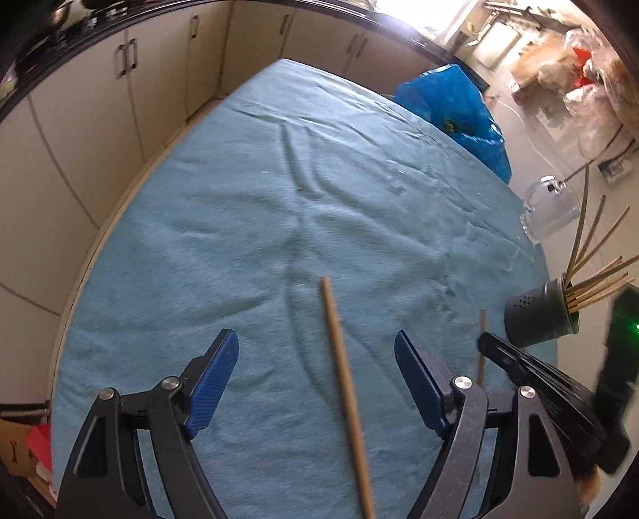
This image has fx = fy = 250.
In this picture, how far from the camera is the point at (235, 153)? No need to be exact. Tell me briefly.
Roughly 21 cm from the viewpoint.
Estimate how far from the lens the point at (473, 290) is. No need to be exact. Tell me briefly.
Depth: 25 cm.
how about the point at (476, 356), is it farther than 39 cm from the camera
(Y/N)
N
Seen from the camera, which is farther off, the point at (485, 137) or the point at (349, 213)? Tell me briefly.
The point at (485, 137) is farther.
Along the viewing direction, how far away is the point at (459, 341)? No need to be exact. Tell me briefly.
It's 22 cm away.
